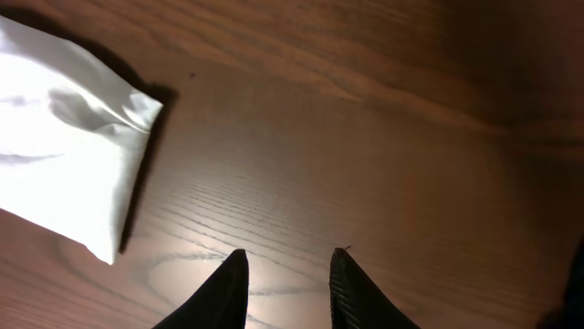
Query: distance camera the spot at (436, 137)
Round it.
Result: ~27 centimetres
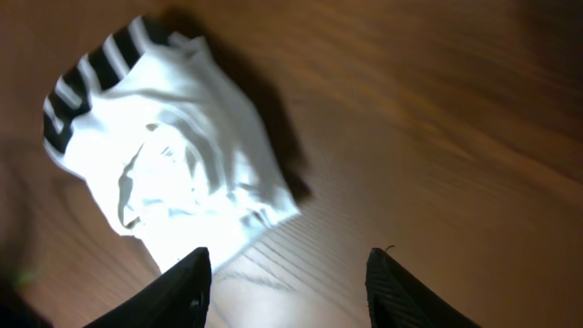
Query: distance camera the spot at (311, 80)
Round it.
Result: ~27 centimetres
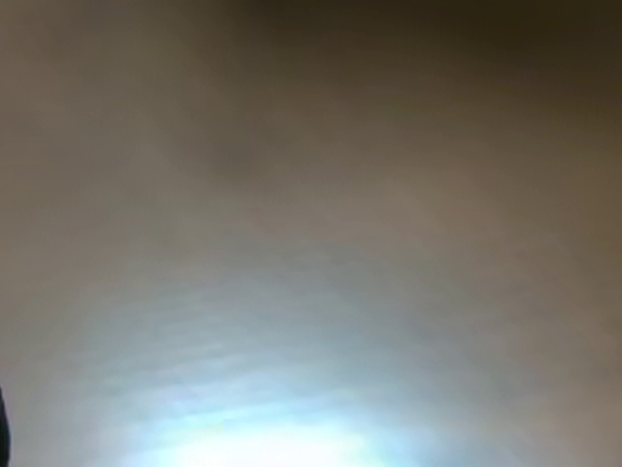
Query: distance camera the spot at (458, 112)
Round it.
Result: ~21 centimetres
